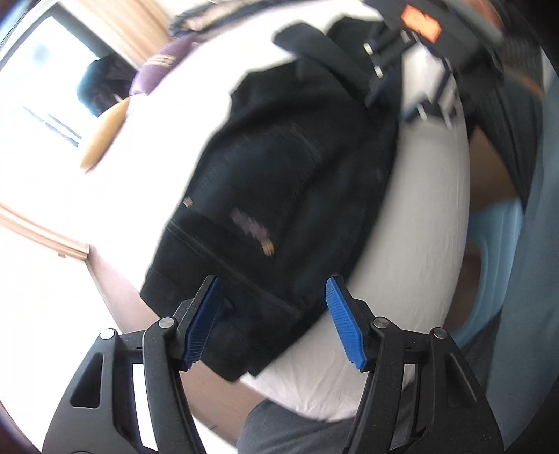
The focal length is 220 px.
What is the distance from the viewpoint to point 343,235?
0.615 ft

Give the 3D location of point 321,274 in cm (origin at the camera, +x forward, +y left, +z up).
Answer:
(18.1, -4.2, -4.2)

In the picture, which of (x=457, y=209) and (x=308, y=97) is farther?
(x=308, y=97)

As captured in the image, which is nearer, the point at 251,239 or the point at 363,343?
the point at 363,343

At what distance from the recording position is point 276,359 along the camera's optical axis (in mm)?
177

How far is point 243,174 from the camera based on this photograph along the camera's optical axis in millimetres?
228

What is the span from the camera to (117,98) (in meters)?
1.601

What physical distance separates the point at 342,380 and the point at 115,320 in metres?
1.800

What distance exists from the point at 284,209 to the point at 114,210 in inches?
17.84

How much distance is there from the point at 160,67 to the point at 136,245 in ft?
3.208

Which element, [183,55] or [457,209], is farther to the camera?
[183,55]

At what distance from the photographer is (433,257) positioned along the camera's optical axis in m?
0.155

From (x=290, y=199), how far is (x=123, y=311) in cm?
172.0

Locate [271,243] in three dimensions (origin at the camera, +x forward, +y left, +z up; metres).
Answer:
(0.199, 0.002, -0.016)

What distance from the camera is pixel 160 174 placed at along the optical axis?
0.371 metres

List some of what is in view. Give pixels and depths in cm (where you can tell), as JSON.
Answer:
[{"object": "bright window", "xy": [42, 87]}, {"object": "folded black denim pants", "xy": [283, 196], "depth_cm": 21.3}, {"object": "white sheet-covered bed", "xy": [416, 244], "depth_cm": 16.6}]

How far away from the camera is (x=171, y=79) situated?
2.201ft

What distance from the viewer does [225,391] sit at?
2.858ft
